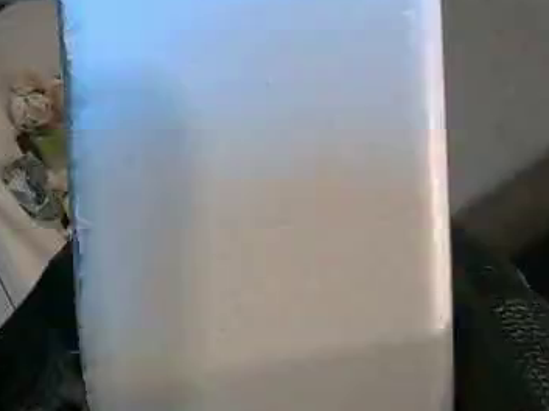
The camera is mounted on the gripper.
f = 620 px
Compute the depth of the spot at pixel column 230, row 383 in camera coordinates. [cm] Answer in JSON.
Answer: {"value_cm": 7.1}
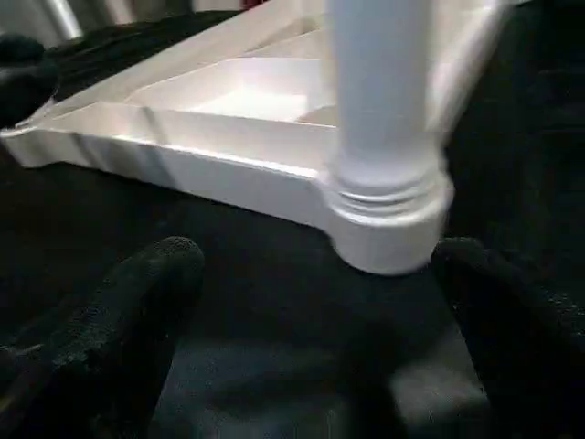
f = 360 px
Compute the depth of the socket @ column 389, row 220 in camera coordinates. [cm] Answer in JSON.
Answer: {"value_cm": 16.1}
